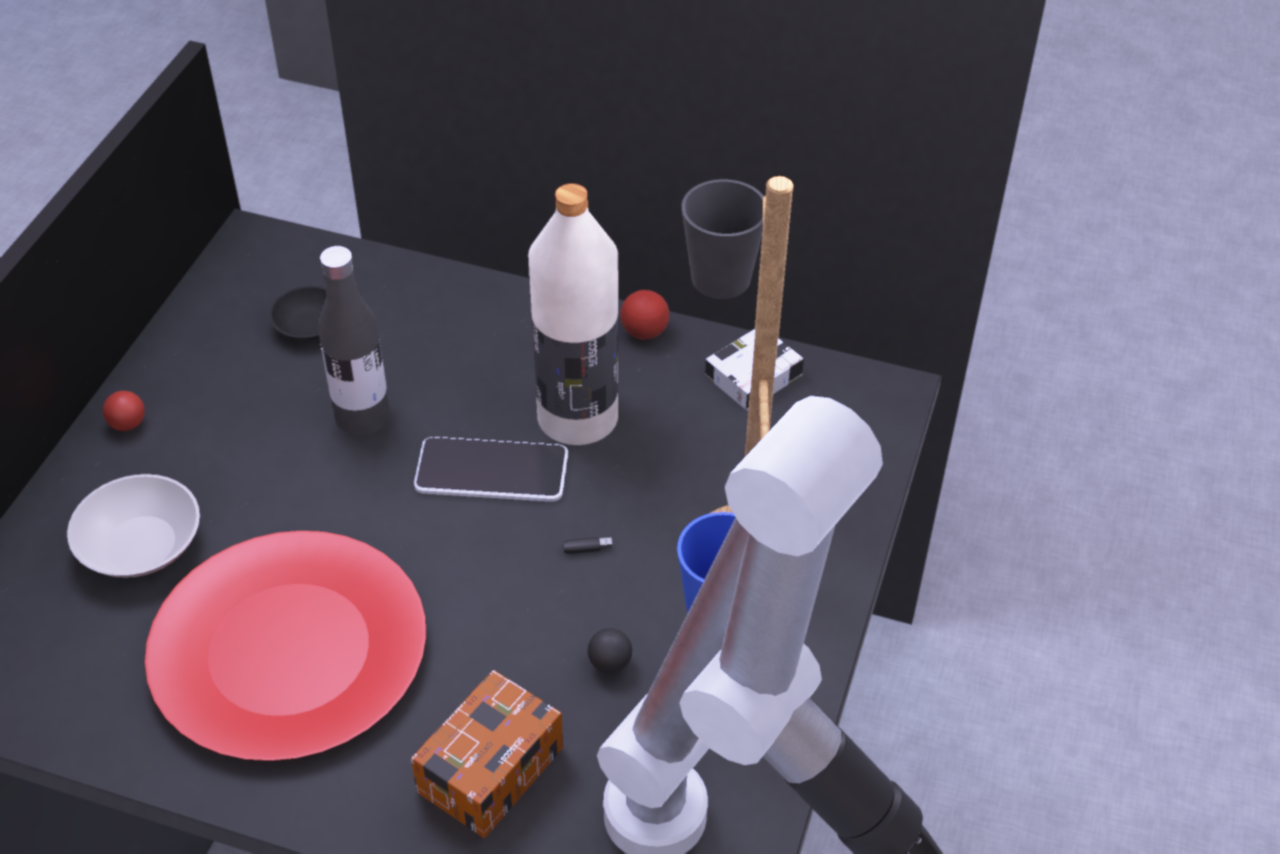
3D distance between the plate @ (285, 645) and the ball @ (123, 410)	0.35 metres
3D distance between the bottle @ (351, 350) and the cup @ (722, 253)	0.41 metres
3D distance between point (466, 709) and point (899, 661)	1.32 metres
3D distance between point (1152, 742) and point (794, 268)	0.96 metres
